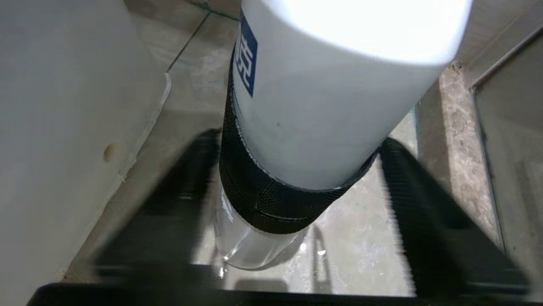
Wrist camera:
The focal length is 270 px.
Tell me the distance from the camera to the surface at (x=261, y=283). Give it in inches. Reply in plain English.

The surface at (x=261, y=283) has a depth from the camera of 8.5 in.

camera to the surface at (x=20, y=99) distance pls
Give it in inches. Reply in plain English.

From the lens, the surface at (x=20, y=99) is about 5.4 in away.

How much distance separates the camera from the surface at (x=181, y=102)? Give it in inches. Reply in plain English.

The surface at (x=181, y=102) has a depth from the camera of 11.5 in.

What is the distance between the camera and the surface at (x=111, y=86)? Give it in inches. Reply in plain English.

The distance between the lens and the surface at (x=111, y=86) is 8.0 in.

What distance is there between the surface at (x=52, y=121) and the surface at (x=111, y=86)? Give it in inches. Reply in plain English.

Between the surface at (x=52, y=121) and the surface at (x=111, y=86), the distance is 2.1 in.

Please give distance of the surface at (x=213, y=86) from the surface at (x=75, y=94). Give it in inches. Reply in plain English.

The estimated distance from the surface at (x=75, y=94) to the surface at (x=213, y=86) is 6.2 in.

Can you tell me whether the surface at (x=52, y=121) or the surface at (x=213, y=86) is closer to the camera? Reply in plain English.

In this photo, of the surface at (x=52, y=121) and the surface at (x=213, y=86), the one closer to the camera is the surface at (x=52, y=121).

